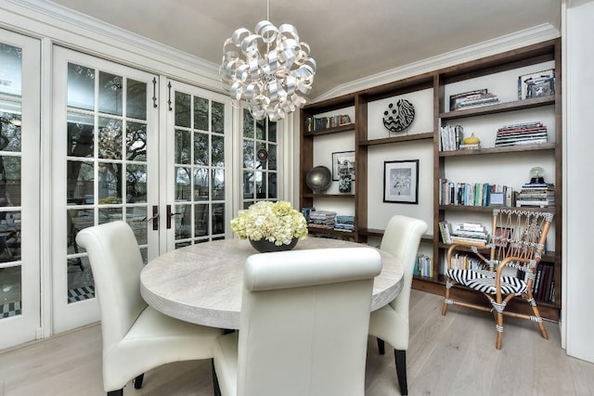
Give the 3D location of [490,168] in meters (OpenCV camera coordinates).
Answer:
(1.93, -0.30, 2.81)

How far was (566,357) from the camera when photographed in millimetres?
1890

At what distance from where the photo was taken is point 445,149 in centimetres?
288

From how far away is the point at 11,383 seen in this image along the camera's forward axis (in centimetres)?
164

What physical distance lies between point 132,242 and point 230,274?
68 cm

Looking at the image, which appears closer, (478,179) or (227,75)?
(227,75)

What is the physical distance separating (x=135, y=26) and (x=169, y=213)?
169 cm

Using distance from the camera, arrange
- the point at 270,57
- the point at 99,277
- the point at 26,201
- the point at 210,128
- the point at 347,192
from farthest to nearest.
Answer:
the point at 347,192 → the point at 210,128 → the point at 26,201 → the point at 270,57 → the point at 99,277

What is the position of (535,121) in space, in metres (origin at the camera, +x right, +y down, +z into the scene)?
(2.16, -0.69, 2.56)

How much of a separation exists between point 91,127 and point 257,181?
1.83 metres

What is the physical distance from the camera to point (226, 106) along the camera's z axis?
10.9ft

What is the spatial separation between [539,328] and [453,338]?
75 centimetres

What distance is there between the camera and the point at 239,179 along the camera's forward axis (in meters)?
3.44

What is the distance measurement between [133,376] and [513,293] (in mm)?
2470

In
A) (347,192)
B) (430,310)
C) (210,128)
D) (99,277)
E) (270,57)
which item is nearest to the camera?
(99,277)

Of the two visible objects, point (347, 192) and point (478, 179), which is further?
point (347, 192)

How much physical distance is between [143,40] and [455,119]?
3.17 meters

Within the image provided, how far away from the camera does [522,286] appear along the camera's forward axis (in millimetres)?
2139

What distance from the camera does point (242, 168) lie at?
3494 millimetres

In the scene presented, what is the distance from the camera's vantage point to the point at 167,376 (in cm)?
171

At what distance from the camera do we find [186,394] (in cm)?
156

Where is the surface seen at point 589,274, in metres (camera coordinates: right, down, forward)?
(1.92, 0.51, 1.85)

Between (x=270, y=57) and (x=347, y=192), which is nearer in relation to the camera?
(x=270, y=57)
